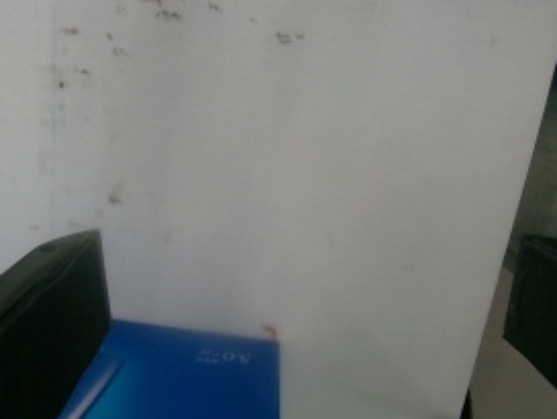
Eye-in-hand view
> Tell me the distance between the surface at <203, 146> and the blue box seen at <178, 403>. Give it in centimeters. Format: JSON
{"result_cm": 15.0}
